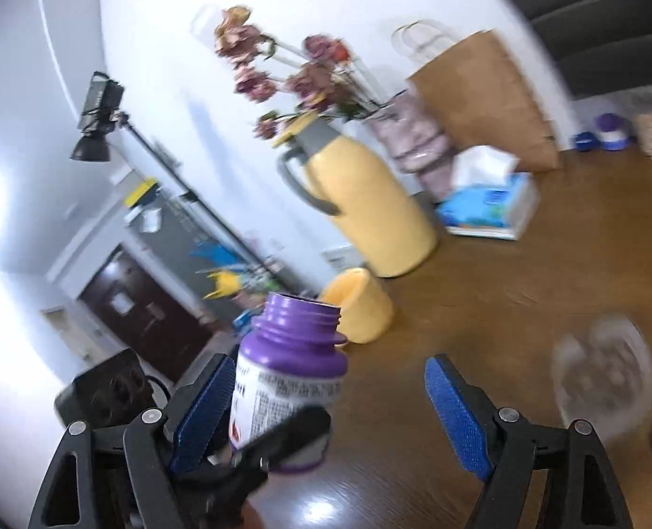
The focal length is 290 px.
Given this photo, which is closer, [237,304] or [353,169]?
[353,169]

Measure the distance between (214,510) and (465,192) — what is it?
46.8 centimetres

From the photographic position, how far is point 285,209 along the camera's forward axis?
131.2cm

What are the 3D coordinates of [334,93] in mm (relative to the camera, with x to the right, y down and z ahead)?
(13, -307, 456)

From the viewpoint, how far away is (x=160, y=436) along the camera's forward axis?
2.50 inches

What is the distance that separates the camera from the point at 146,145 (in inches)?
29.84

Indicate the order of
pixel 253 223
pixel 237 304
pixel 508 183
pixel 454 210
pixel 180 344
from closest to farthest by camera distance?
pixel 508 183 → pixel 454 210 → pixel 253 223 → pixel 237 304 → pixel 180 344

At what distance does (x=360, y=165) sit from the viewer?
0.427 m

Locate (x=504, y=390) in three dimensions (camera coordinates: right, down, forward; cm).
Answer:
(16.5, 11.5, 21.2)

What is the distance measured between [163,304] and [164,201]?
72.30 inches

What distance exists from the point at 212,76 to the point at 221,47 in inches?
26.99

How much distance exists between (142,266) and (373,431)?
410.0cm

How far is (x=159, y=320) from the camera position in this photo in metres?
3.557

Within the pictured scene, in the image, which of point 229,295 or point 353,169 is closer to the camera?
point 353,169

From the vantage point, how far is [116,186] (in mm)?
2651

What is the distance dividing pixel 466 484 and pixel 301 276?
1.745 meters

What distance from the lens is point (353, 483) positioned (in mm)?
240

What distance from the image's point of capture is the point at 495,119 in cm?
39.3

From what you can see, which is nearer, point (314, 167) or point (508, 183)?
point (508, 183)

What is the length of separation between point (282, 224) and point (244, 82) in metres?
1.026

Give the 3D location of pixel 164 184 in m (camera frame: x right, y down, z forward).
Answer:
(-1.514, -0.765, 2.354)

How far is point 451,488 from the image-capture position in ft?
0.566

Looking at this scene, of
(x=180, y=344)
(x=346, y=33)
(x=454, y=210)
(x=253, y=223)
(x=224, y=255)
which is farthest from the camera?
(x=180, y=344)
